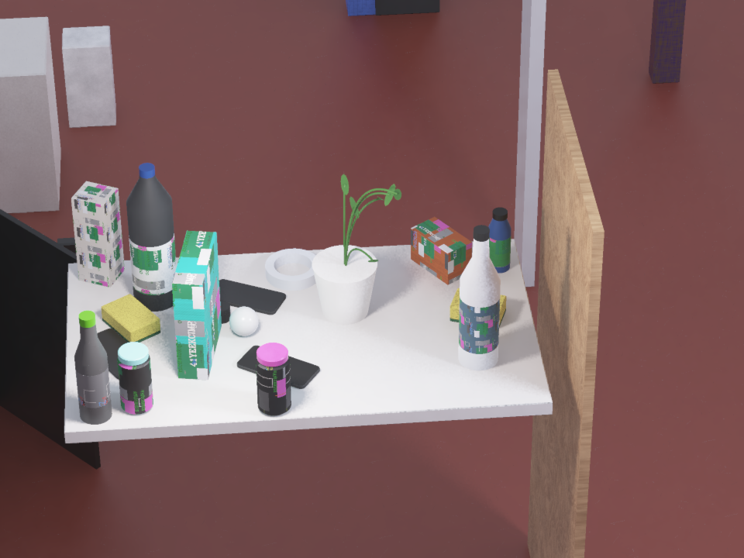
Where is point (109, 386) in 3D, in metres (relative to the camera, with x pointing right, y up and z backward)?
(-0.484, -0.198, -4.500)

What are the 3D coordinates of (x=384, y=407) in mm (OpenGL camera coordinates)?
(22, -239, -4553)

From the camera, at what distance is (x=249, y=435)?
5818 mm

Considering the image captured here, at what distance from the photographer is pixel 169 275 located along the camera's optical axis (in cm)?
476.3

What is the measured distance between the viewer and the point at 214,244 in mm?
4603

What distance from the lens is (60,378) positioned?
5646 mm

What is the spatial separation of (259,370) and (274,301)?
0.353 m

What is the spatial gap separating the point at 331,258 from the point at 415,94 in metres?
2.376

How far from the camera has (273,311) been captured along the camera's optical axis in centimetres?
478.2

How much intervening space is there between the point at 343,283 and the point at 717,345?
169.4 centimetres

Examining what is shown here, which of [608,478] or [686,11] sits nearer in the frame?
[608,478]

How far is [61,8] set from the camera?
746.7 centimetres

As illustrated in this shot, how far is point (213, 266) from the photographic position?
460.9 centimetres

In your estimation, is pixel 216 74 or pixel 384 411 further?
pixel 216 74

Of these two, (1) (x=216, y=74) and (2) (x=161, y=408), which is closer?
(2) (x=161, y=408)

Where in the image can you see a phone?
(250, 297)

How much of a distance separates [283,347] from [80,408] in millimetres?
394

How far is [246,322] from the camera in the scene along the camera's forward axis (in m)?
4.695
